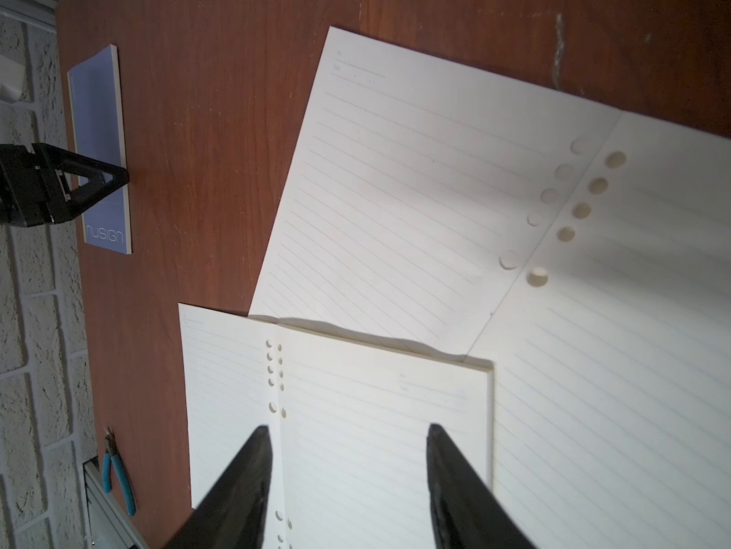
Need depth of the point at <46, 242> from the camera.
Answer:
About 49.2 cm.
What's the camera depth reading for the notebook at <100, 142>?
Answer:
About 35.9 cm.
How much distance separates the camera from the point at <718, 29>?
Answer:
About 9.7 cm.
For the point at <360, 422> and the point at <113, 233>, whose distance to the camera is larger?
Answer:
The point at <113, 233>.
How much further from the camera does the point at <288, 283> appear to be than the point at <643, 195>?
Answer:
About 10.4 cm.
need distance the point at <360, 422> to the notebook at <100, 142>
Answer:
About 42.7 cm.
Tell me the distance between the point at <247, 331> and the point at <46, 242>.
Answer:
About 50.9 cm.
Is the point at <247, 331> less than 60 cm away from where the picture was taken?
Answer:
Yes.
